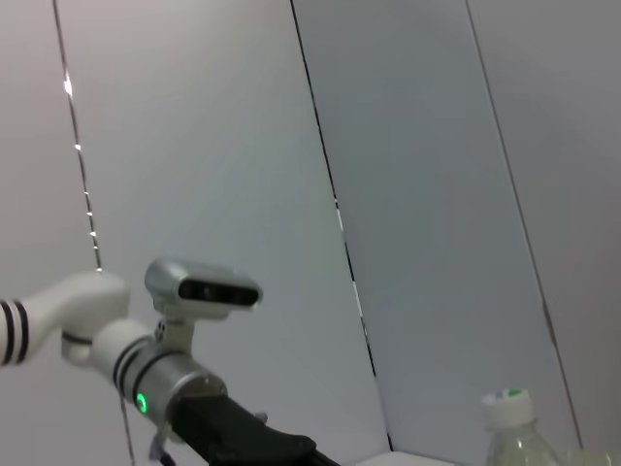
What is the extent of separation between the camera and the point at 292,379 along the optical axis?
3.124 feet

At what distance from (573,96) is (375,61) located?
35.2 centimetres

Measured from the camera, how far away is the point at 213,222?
0.950m

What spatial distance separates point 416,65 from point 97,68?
19.51 inches

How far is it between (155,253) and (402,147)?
40.7cm

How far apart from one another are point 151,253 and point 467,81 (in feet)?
1.713

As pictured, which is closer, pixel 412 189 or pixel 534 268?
pixel 534 268

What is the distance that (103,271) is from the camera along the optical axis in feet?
2.872

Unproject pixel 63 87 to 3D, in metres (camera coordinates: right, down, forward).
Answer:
(-0.384, -0.222, 0.899)

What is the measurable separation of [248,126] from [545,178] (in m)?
0.530

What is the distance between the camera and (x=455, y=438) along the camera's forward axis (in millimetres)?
835

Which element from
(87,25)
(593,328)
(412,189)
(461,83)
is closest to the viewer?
(593,328)

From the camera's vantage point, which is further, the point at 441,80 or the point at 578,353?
the point at 441,80

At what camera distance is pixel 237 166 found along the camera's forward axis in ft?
3.220

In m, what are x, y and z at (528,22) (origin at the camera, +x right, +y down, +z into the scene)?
(0.223, -0.224, 0.627)

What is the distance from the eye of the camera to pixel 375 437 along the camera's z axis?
98.6 cm

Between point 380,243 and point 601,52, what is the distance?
444mm

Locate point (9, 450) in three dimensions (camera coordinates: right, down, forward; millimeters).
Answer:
(-409, 288, 786)

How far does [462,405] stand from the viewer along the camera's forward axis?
0.809 metres

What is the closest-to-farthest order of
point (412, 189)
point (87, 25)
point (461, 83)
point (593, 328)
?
point (593, 328) → point (461, 83) → point (412, 189) → point (87, 25)

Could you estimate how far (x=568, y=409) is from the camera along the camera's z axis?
0.652 m

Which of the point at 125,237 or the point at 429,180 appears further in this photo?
the point at 125,237

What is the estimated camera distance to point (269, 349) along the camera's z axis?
0.947 metres
